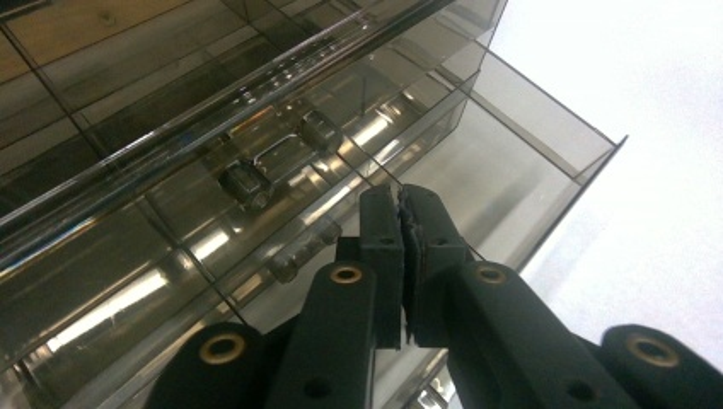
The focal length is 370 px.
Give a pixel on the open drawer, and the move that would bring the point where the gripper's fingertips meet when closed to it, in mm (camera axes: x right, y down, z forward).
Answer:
(520, 161), offset (82, -33, 99)

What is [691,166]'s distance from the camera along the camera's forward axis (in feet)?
0.71

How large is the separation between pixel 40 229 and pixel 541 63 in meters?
0.28

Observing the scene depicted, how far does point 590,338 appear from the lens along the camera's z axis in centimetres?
16.8

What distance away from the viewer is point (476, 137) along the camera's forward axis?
0.718 ft

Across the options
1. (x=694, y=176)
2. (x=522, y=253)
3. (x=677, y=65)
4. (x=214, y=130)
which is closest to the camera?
(x=214, y=130)

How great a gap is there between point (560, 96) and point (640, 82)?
0.06 m

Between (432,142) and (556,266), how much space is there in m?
0.09

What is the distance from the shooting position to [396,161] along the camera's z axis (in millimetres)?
181

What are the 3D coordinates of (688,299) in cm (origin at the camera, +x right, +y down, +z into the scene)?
(15.9, 4.6, 17.9)

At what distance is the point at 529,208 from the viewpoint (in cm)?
19.8

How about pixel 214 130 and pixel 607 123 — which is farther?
pixel 607 123

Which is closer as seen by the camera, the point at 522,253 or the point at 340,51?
the point at 340,51

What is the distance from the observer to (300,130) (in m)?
0.10

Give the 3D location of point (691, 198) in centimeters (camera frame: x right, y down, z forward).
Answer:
(18.6, -0.4, 20.7)

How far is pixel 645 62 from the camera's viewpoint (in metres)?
0.26

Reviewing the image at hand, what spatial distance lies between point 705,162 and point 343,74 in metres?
0.24

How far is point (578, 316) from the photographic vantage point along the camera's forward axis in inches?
6.78
